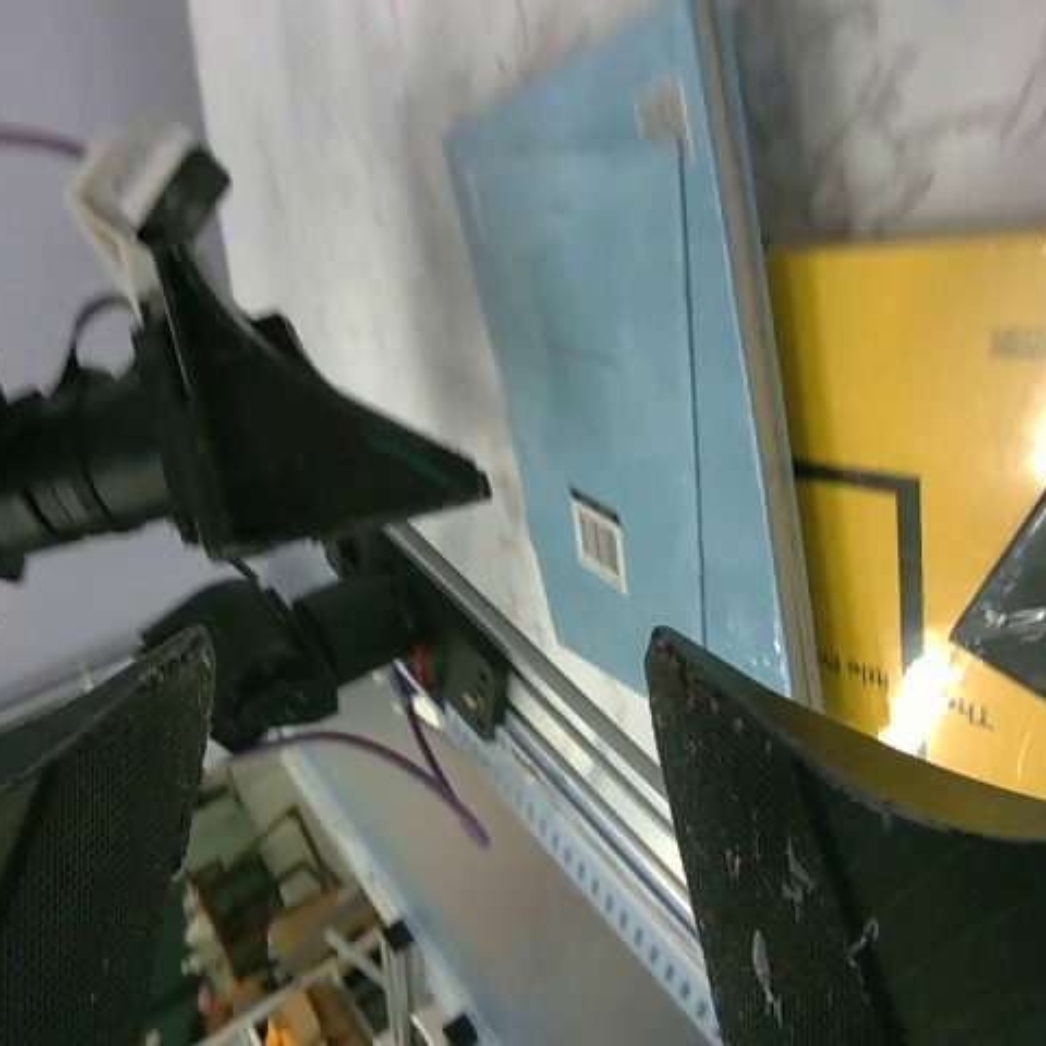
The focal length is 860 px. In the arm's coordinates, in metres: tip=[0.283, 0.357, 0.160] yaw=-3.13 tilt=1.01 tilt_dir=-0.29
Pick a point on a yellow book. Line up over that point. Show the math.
Yellow book: at (966, 415)
Spot straight below the gripper: (876, 435)
Error right in the picture ≈ 0.018 m
Error up in the picture ≈ 0.014 m
Picture right, in the arm's axes = (cos(yaw), sin(yaw)) = (cos(-3.13), sin(-3.13)) = (-1.000, -0.012)
Picture up, in the arm's axes = (-sin(yaw), cos(yaw)) = (0.012, -1.000)
Move = error right * picture right + error up * picture up = 0.018 * (-1.000, -0.012) + 0.014 * (0.012, -1.000) = (-0.018, -0.014) m
New position = tip + move = (0.283, 0.357) + (-0.018, -0.014) = (0.265, 0.343) m
Distance to move = sqrt((-0.018)^2 + (-0.014)^2) = 0.023 m
Lined up already (within 0.02 m)? 0.023 >= 0.02, so no
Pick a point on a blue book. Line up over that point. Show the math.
Blue book: at (606, 371)
Spot straight below the gripper: (876, 435)
Error right in the picture ≈ -0.081 m
Error up in the picture ≈ -0.010 m (measured parallel to the ground, though from here the point appears above the landing spot)
Picture right, in the arm's axes = (cos(yaw), sin(yaw)) = (cos(-3.13), sin(-3.13)) = (-1.000, -0.012)
Picture up, in the arm's axes = (-sin(yaw), cos(yaw)) = (0.012, -1.000)
Move = error right * picture right + error up * picture up = -0.081 * (-1.000, -0.012) + (-0.010) * (0.012, -1.000) = (0.081, 0.011) m
New position = tip + move = (0.283, 0.357) + (0.081, 0.011) = (0.364, 0.368) m
Distance to move = sqrt(0.081^2 + 0.011^2) = 0.082 m
Lined up already (within 0.02 m)? 0.082 >= 0.02, so no
